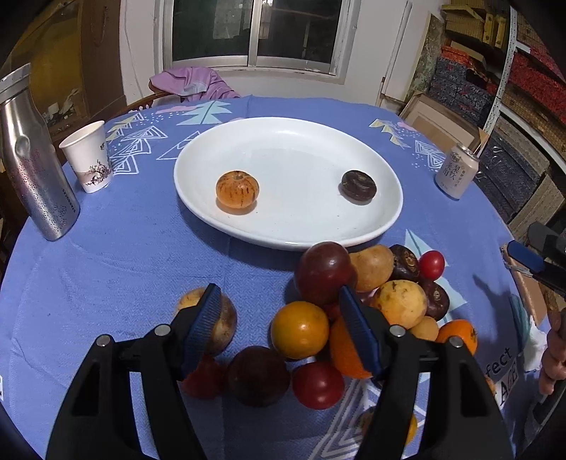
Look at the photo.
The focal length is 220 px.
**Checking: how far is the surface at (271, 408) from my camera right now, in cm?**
roughly 10.8 cm

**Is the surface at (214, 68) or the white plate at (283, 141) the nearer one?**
the white plate at (283, 141)

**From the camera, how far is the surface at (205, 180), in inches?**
roughly 8.9 in

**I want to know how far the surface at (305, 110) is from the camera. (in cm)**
roughly 43.7 cm

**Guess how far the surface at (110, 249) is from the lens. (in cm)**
roughly 16.7 cm

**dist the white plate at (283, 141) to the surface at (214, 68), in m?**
roughly 1.201 m

